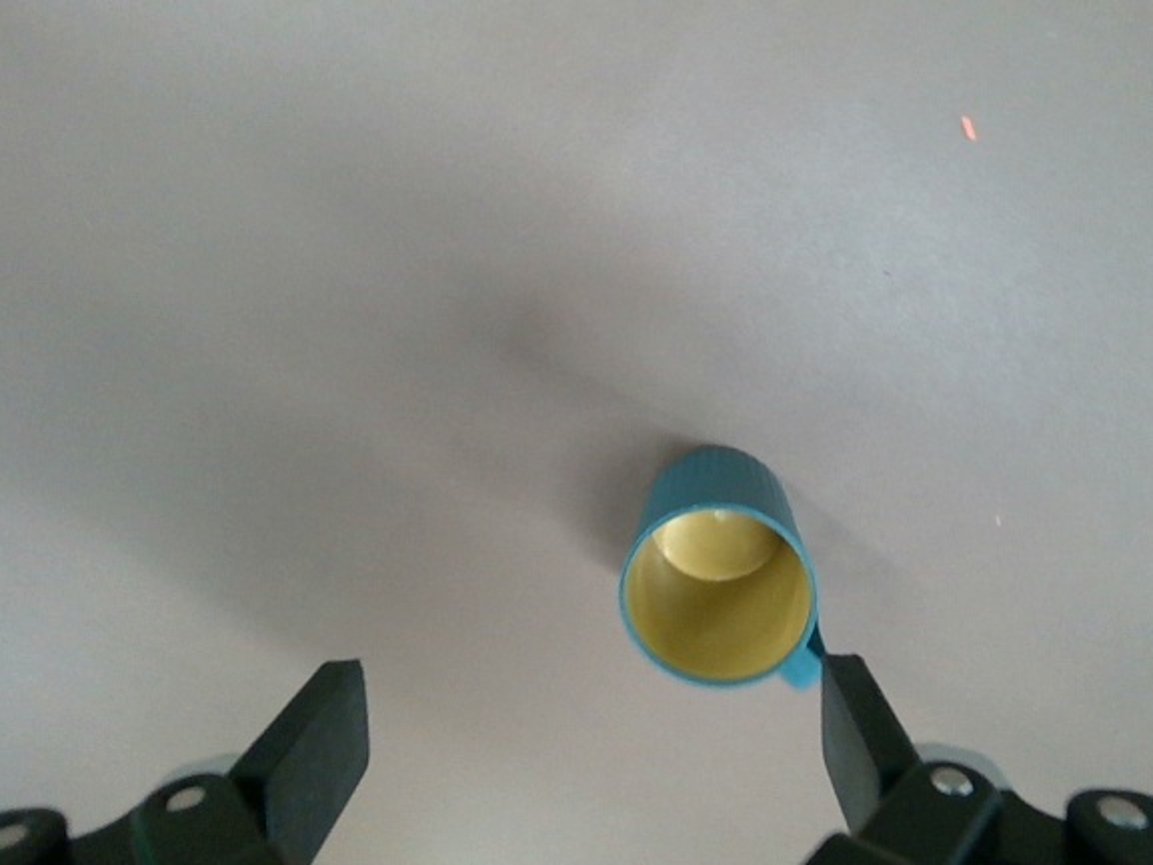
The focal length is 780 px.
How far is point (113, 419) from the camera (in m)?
0.430
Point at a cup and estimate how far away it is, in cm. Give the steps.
Pixel: (719, 595)
Edge pixels: (719, 447), (719, 685)
Apparent size = 685 - 447 = 238 px
Real size: about 11.1 cm
Depth = focal length * real size / apparent size = 780 * 11.1 / 238 = 36.4 cm
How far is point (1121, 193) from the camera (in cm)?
35.4
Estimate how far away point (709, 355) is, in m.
0.389
